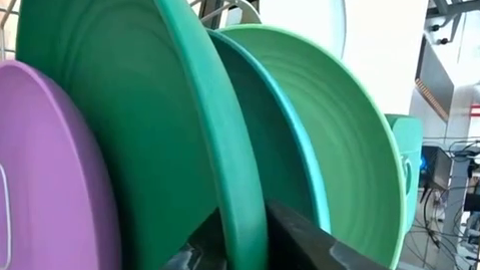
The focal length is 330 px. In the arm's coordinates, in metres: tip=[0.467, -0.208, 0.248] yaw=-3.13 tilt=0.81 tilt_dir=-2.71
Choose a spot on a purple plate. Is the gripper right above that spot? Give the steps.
Purple plate: at (8, 125)
Spot straight below the gripper: (29, 170)
Offset right in the picture ≈ -0.034 m
Offset up in the picture ≈ 0.035 m
Picture right, in the arm's axes = (cos(yaw), sin(yaw)) = (cos(-3.13), sin(-3.13)) = (-1.000, -0.012)
Picture up, in the arm's axes = (-sin(yaw), cos(yaw)) = (0.012, -1.000)
Move = offset right × picture right + offset up × picture up = -0.034 × (-1.000, -0.012) + 0.035 × (0.012, -1.000) = (0.034, -0.035) m
New position = tip + move = (0.467, -0.208) + (0.034, -0.035) = (0.501, -0.243) m
Length of the move = √(0.034² + (-0.035)²) = 0.049 m
Lined up (within 0.02 m)? 0.049 ≥ 0.02, so no
